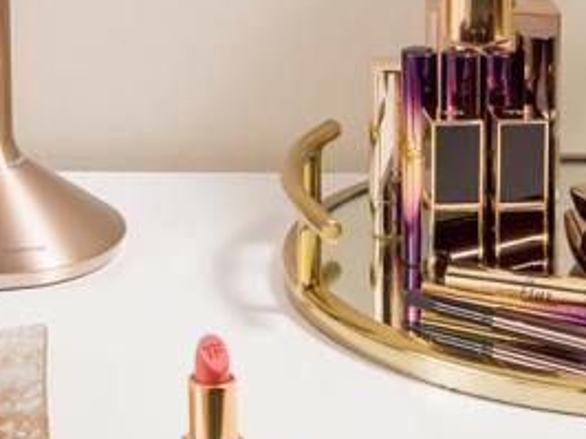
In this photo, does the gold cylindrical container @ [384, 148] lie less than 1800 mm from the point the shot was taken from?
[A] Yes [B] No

[A] Yes

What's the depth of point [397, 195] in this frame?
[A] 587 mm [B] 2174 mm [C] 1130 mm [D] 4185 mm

[C] 1130 mm

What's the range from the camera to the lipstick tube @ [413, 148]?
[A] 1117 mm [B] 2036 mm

[A] 1117 mm

